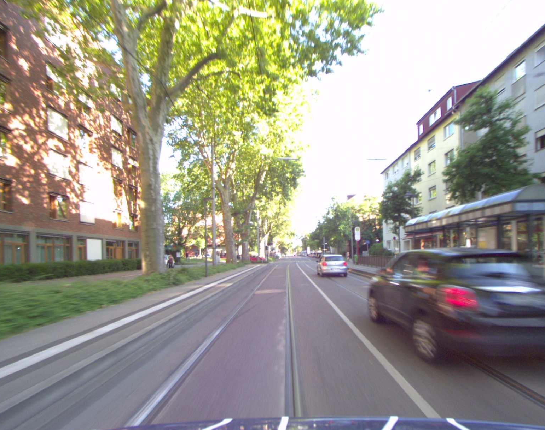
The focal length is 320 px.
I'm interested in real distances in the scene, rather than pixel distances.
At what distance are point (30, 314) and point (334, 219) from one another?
6481cm

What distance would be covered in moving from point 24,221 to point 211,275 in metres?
12.4

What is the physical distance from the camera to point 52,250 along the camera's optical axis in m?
23.3

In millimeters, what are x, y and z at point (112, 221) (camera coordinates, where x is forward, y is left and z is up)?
(31516, 15127, -801)

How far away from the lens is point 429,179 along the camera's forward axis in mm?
37136

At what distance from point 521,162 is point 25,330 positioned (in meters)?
23.0

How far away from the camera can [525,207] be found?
26.5 feet

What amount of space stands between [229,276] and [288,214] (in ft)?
176

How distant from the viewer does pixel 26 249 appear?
68.9ft

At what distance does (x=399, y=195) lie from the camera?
113 ft

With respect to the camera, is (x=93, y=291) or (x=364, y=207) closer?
(x=93, y=291)

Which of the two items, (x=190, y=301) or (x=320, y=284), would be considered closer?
(x=190, y=301)

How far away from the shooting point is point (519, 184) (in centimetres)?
1718

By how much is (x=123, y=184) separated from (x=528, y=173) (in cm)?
3337

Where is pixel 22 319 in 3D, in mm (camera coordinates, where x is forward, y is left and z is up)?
(5637, 4380, -1862)

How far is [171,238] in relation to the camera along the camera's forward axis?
259 feet

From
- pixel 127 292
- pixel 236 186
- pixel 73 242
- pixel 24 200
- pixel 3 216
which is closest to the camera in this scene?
pixel 127 292

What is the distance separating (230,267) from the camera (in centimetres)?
2612

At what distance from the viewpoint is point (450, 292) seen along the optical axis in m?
4.24

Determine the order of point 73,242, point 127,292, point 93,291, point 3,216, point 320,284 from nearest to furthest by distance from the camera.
point 93,291
point 127,292
point 320,284
point 3,216
point 73,242

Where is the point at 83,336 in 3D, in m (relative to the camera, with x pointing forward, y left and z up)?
(5.52, 3.27, -2.14)

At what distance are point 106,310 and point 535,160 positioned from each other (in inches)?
1017

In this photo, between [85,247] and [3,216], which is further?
[85,247]
